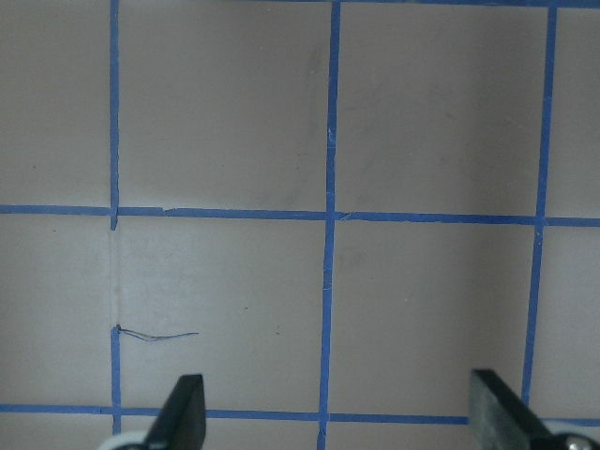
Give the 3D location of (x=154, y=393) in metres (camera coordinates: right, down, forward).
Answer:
(-0.175, 0.199, 0.519)

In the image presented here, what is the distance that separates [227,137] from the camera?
489 millimetres

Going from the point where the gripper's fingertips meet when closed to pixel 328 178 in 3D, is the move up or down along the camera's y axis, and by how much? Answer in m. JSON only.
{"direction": "up", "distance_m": 0.112}

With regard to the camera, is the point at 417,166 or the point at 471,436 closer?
the point at 417,166

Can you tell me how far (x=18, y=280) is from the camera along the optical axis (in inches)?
19.93

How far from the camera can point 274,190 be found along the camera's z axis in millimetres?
495

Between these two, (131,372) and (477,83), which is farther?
(131,372)

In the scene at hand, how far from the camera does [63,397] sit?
0.519 m

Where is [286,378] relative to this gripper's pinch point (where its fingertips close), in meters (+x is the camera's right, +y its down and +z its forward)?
(-0.029, 0.123, 0.357)

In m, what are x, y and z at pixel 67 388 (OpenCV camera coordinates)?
(-0.278, 0.194, 0.518)

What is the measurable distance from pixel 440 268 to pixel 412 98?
0.639 ft

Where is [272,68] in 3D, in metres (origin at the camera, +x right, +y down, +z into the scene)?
(-0.031, -0.174, 0.481)

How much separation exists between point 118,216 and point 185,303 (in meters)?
0.126

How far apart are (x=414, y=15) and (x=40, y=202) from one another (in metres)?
0.469

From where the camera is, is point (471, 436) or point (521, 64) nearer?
point (521, 64)

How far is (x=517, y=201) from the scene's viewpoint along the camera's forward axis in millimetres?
493

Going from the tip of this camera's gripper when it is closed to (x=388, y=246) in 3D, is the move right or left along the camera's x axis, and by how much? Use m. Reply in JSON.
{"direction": "right", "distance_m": 0.089}

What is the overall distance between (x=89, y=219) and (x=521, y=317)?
1.683 feet

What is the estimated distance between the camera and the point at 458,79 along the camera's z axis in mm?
480

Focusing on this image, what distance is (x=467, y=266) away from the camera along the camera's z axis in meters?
0.502

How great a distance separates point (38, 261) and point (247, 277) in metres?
0.243

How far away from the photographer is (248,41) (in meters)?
0.478

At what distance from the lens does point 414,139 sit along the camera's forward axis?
48.8 centimetres

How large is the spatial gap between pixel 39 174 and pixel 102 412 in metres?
0.289

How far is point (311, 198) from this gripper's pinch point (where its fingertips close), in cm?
34.7
